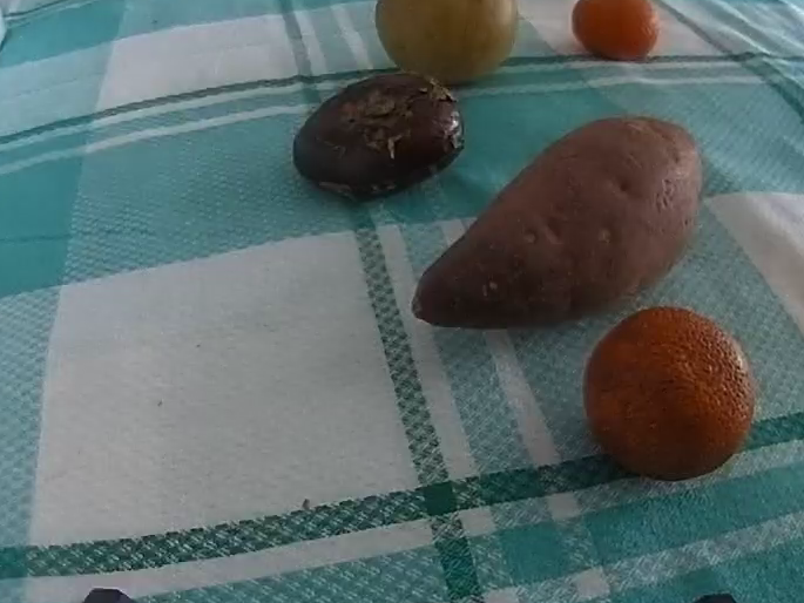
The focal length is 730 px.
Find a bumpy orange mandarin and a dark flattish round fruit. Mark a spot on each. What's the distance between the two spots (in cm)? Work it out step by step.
Bumpy orange mandarin: at (670, 392), depth: about 11.8 cm
Dark flattish round fruit: at (378, 134), depth: about 17.5 cm
Offset in the image plane: about 8.4 cm
Depth offset = 17.5 - 11.8 = 5.7 cm
Straight-line distance = sqrt(offset in the image plane^2 + depth offset^2) = sqrt(8.4^2 + 5.7^2) = 10.2 cm
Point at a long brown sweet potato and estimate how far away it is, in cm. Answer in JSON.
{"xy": [565, 227], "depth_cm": 13.5}
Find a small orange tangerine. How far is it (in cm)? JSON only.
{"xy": [616, 24], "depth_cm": 24.1}
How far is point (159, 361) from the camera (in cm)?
15.3
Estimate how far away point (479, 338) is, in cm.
15.7
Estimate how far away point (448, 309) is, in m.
0.135
